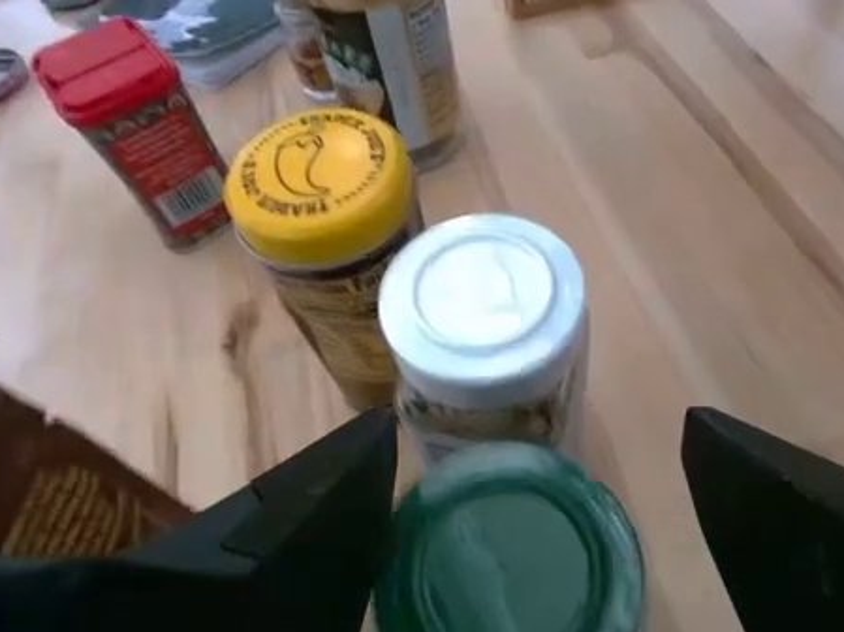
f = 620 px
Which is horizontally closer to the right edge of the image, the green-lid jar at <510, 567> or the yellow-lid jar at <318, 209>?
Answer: The green-lid jar
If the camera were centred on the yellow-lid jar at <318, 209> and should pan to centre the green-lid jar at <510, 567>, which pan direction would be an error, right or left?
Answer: Left
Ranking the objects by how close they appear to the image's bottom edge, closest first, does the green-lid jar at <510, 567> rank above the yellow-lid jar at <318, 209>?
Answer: Yes
